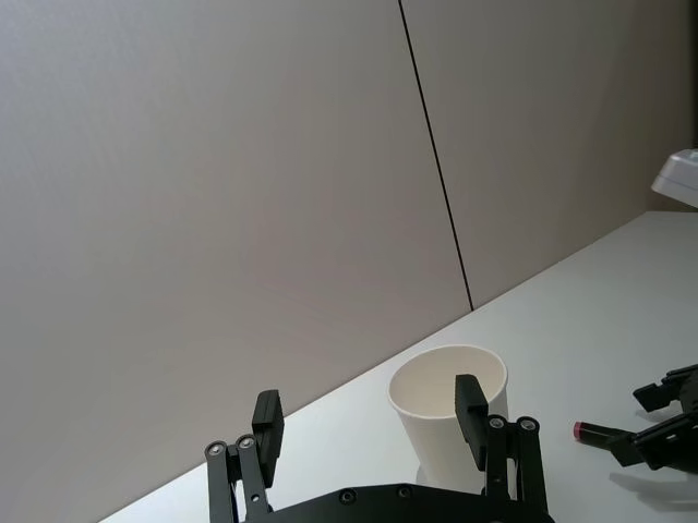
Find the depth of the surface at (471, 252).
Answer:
0.609 metres
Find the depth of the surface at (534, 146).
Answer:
0.633 metres
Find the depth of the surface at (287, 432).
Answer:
0.488 metres
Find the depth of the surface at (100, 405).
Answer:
0.423 metres
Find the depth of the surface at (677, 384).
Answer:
0.329 metres
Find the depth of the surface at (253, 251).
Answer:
0.472 metres
